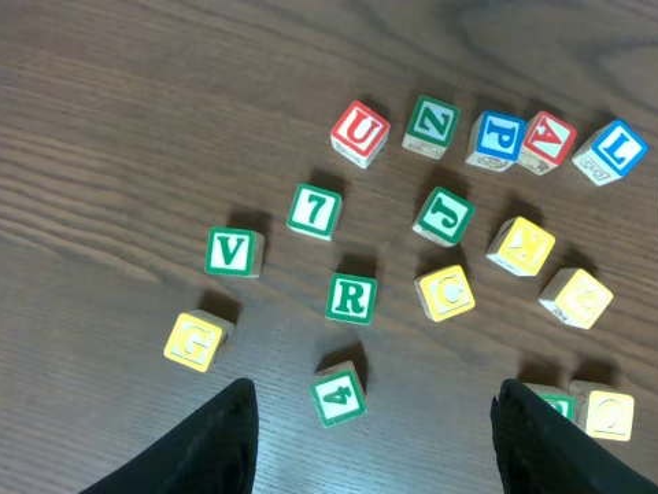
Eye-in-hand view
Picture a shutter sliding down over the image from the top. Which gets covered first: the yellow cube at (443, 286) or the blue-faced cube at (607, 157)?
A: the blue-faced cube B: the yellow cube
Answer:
A
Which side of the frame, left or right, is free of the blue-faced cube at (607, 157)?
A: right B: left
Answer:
B
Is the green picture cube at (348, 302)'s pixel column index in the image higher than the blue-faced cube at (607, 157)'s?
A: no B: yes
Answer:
A
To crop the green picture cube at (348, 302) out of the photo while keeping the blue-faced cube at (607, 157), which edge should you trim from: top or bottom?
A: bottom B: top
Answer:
A
